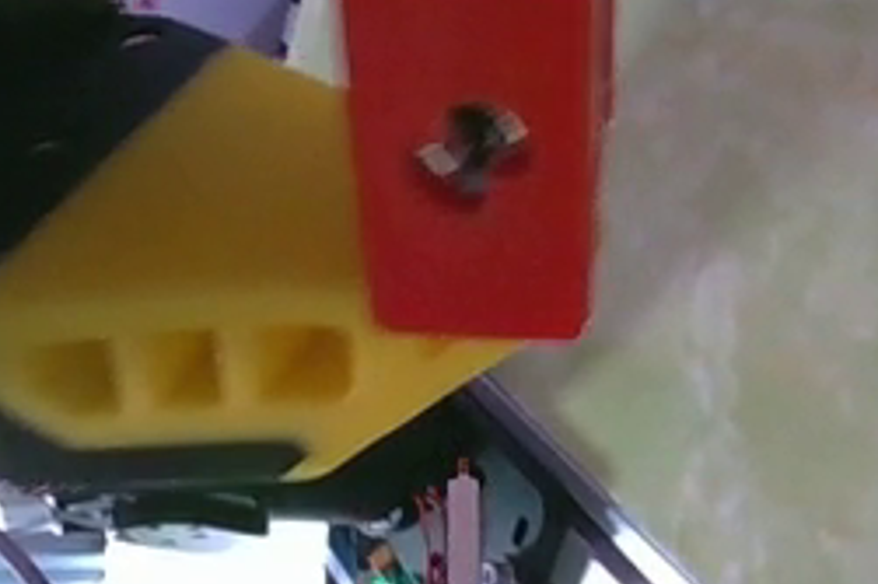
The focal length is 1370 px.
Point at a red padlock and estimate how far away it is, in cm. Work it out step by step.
Location: (480, 26)
Opposite edges: (348, 90), (610, 90)
Span in pixels = 610 - 348 = 262 px
Actual span ≈ 2.1 cm
Distance = focal length × actual span / span in pixels = 1370 × 2.1 / 262 = 11.0 cm
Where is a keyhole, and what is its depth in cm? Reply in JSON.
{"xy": [470, 141], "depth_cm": 11.4}
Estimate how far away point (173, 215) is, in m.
0.145
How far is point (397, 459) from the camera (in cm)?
50.1
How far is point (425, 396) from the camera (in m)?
0.139
